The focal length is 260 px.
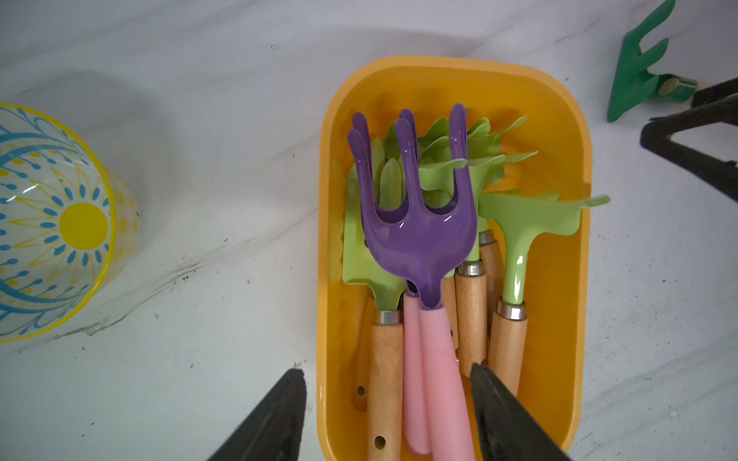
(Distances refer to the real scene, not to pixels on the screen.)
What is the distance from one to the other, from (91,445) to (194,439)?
7.3cm

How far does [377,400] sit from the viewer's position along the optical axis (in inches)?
7.01

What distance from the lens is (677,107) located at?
0.230 meters

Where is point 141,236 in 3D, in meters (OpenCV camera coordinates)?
(-0.179, 0.003, 0.193)

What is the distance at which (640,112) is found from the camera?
227mm

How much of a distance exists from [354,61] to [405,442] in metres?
0.264

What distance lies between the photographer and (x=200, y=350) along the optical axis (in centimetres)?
20.1

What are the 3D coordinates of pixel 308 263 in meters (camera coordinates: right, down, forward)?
(-0.057, 0.024, 0.206)

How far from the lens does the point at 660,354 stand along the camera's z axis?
241 millimetres

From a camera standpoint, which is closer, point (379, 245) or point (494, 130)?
point (379, 245)

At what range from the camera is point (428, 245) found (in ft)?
0.472

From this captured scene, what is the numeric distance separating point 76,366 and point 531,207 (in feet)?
1.105

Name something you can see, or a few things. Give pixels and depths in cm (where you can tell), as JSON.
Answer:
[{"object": "small round patterned plate", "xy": [60, 224]}, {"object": "purple rake", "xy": [419, 236], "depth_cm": 14.3}]

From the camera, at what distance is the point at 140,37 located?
0.187 metres

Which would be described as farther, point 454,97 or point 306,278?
point 306,278

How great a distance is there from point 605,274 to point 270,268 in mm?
289

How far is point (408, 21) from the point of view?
0.670ft

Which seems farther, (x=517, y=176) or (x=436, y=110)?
(x=517, y=176)
